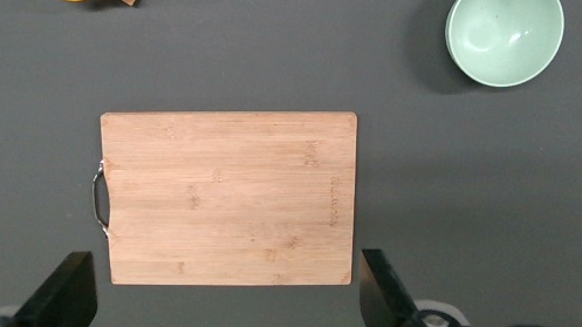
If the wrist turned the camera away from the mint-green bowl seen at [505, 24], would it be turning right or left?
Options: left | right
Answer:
left
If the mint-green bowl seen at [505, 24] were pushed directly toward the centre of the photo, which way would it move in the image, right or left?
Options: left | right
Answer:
left
